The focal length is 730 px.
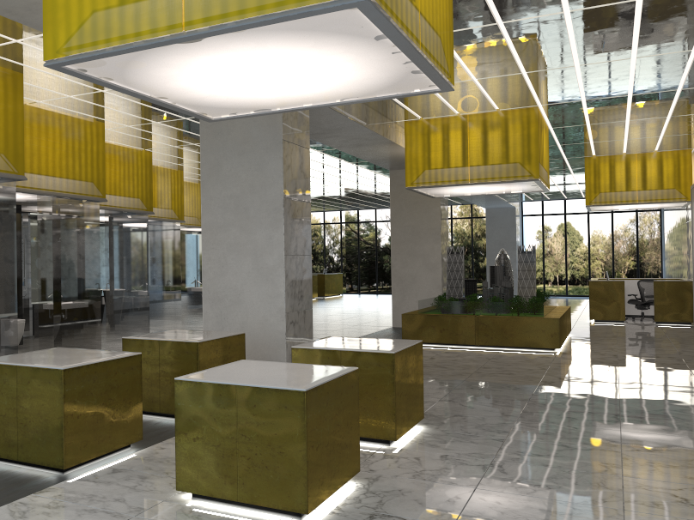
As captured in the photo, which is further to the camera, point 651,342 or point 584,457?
point 651,342

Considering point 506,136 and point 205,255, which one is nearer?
point 205,255

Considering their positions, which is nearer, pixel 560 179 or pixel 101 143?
pixel 101 143

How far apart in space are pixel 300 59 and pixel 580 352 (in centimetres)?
1470

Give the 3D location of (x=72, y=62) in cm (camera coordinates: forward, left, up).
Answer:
(642, 247, 185)

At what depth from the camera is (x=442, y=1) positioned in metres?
8.30

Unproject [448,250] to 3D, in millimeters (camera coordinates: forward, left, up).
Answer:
(22831, -2769, 263)

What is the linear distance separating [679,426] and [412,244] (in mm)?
15345

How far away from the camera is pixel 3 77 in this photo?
12.3m

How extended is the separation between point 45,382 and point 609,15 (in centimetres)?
1003

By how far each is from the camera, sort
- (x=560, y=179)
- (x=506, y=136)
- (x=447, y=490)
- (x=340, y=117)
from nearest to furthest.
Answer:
(x=447, y=490) → (x=340, y=117) → (x=506, y=136) → (x=560, y=179)

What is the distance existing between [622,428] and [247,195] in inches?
255

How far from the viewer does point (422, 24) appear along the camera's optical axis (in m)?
7.31

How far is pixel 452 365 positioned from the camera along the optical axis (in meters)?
16.8

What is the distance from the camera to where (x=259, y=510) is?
660 cm

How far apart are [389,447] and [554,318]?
11315 mm

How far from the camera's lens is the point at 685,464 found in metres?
9.27

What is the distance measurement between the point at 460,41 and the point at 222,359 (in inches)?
267

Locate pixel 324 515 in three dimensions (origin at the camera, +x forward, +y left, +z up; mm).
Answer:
(6660, 215, -2244)

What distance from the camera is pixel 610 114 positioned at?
21182 mm

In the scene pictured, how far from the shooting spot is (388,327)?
26.4m

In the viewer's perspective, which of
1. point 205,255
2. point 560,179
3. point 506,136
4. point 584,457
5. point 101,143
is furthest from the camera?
point 560,179

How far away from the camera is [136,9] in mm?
6153
